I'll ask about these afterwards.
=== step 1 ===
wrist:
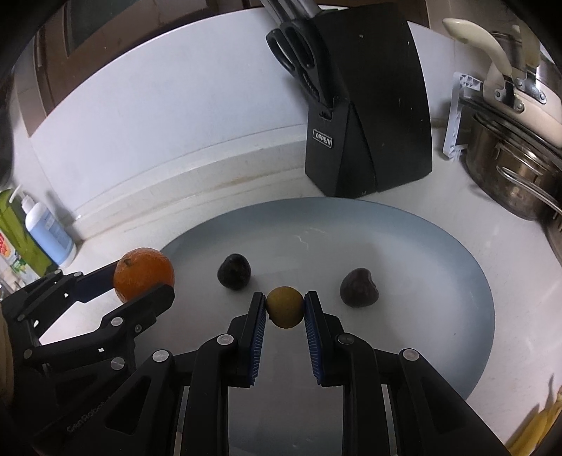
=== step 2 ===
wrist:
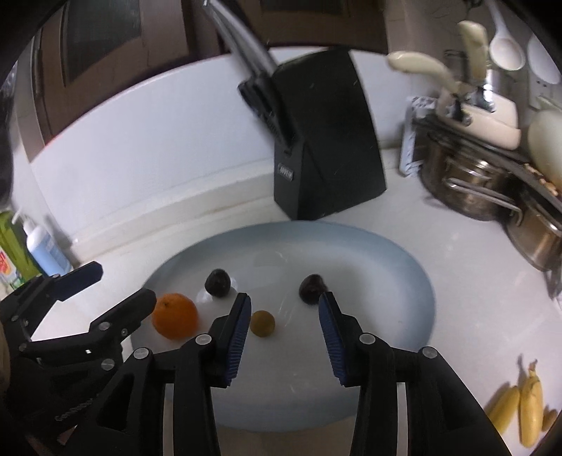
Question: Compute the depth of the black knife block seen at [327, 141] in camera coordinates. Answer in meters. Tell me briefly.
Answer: It's roughly 0.229 meters from the lens.

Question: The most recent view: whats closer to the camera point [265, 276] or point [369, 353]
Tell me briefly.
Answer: Point [369, 353] is closer.

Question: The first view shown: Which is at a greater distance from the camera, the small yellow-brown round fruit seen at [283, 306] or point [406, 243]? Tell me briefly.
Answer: Point [406, 243] sits farther back.

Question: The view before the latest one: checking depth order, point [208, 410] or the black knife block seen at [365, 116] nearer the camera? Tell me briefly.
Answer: Looks like point [208, 410].

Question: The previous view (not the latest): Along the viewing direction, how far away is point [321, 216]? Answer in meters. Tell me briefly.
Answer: Point [321, 216] sits about 0.207 meters away.

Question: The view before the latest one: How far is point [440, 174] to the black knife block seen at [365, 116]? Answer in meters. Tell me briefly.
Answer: The distance is about 0.199 meters.

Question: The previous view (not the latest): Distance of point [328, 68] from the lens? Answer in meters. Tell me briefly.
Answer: The depth is 0.135 meters.

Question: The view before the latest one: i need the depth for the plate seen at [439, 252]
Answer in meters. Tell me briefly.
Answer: 0.156 meters, roughly.

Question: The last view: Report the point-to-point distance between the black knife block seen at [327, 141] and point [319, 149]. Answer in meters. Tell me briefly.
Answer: Roughly 0.014 meters.

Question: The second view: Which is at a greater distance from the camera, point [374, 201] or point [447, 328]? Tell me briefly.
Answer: That would be point [374, 201].

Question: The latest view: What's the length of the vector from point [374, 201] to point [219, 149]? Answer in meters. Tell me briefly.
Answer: Around 0.261 meters.

